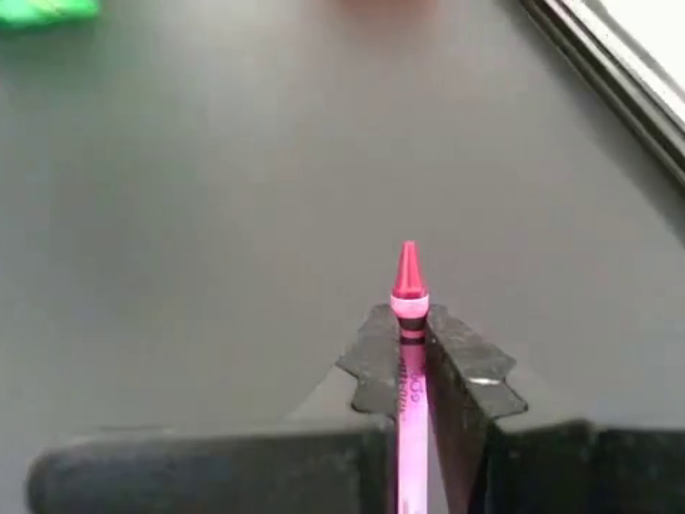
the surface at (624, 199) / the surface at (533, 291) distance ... 9.3 centimeters
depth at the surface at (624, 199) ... 27.0 centimeters
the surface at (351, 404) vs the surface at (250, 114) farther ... the surface at (250, 114)
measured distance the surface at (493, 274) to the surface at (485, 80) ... 15.8 centimeters
